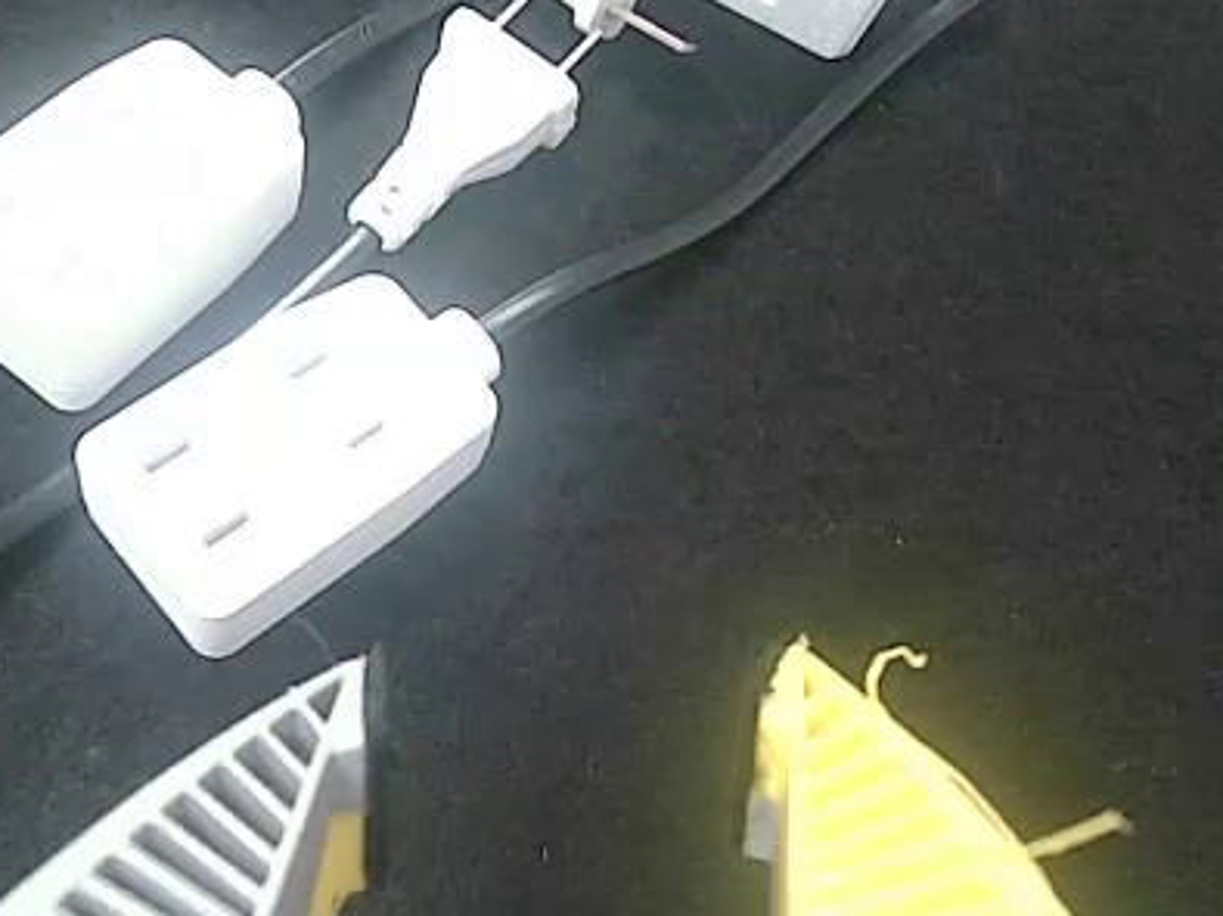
**Question:** longest dimension the outlet socket at (287, 464)
Answer in metres.
**Answer:** 0.057

**Question:** Ranking the loose plug at (467, 100) and the outlet socket at (287, 464) by distance from the camera, which comes out farther?
**Answer:** loose plug

**Question:** How wide is the outlet socket at (287, 464), so I know how far to open the claw? Answer in metres.
**Answer:** 0.032

